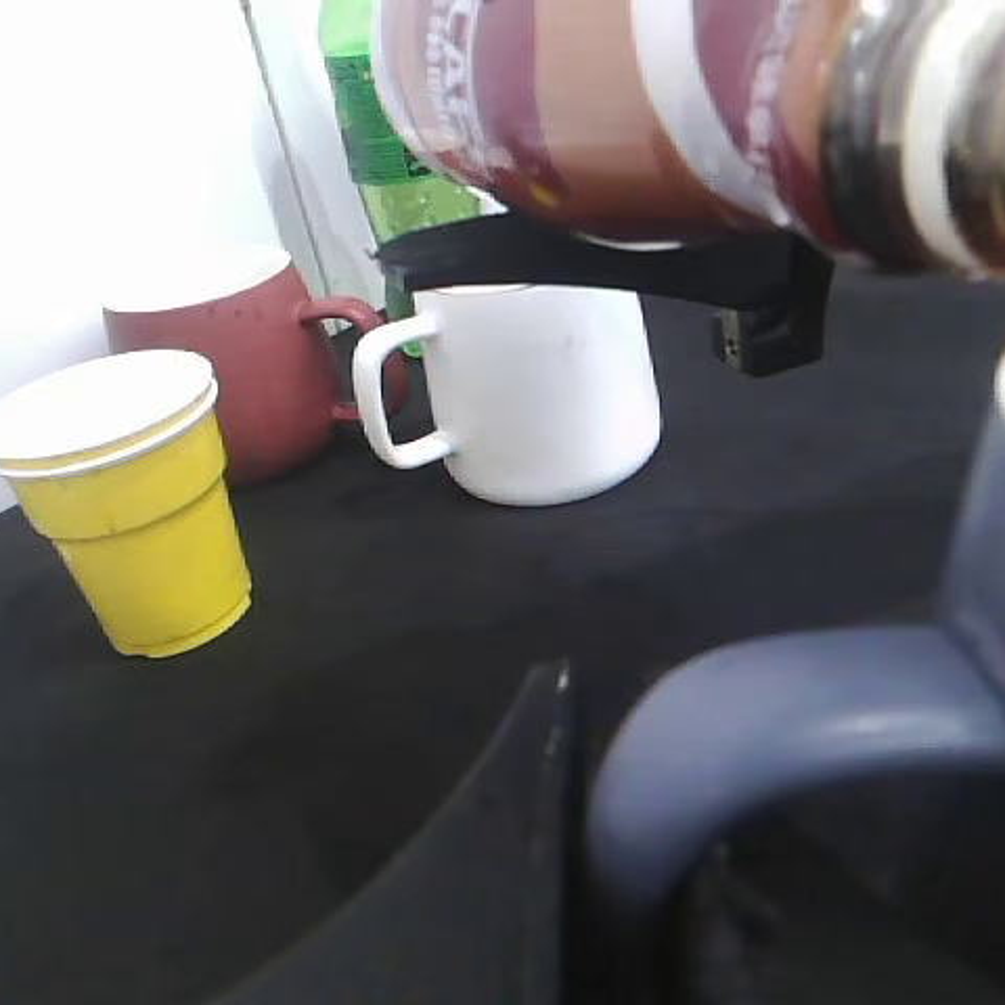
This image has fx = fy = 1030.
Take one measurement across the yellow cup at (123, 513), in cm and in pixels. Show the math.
Physical size ≈ 10.2 cm
Edge pixels: (81, 365), (164, 655)
Size in the image = √((164 − 81)² + (655 − 365)²) = 302 px
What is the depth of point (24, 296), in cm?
45.8
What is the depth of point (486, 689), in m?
0.294
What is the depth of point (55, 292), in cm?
46.9
